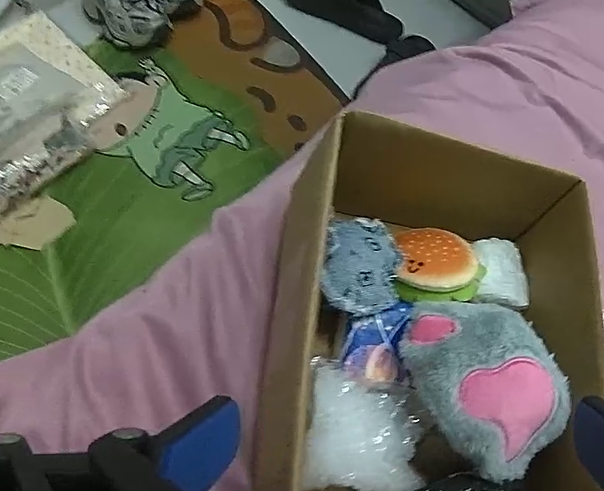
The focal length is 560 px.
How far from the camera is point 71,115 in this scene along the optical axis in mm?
886

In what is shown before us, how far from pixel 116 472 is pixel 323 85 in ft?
3.42

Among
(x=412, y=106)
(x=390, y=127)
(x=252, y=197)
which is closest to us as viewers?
(x=390, y=127)

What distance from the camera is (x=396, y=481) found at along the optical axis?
261mm

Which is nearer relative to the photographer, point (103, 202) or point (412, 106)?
point (412, 106)

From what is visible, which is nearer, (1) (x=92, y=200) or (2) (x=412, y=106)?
(2) (x=412, y=106)

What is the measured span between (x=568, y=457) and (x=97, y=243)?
2.379 ft

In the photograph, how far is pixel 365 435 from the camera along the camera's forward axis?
27.0cm

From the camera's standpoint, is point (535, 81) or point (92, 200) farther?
point (92, 200)

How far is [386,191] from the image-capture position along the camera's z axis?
0.34 meters

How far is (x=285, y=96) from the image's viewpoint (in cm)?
103.1

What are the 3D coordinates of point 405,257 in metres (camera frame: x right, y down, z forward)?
(0.058, 0.007, 0.315)

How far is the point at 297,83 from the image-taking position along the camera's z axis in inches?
41.52

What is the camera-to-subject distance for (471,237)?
0.36 meters

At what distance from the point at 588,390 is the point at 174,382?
0.710ft

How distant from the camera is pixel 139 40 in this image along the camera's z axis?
993 millimetres

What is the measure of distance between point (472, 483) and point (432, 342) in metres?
0.07

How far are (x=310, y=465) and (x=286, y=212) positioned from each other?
15.7 cm

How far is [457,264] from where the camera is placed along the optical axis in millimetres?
307

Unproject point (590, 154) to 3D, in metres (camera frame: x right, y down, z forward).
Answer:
(0.250, -0.083, 0.442)

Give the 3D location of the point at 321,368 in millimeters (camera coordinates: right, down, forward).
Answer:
(9, 64, 290)

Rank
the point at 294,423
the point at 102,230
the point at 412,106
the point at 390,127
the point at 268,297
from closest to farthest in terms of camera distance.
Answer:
the point at 294,423, the point at 390,127, the point at 268,297, the point at 412,106, the point at 102,230

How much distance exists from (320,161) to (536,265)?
0.501 feet
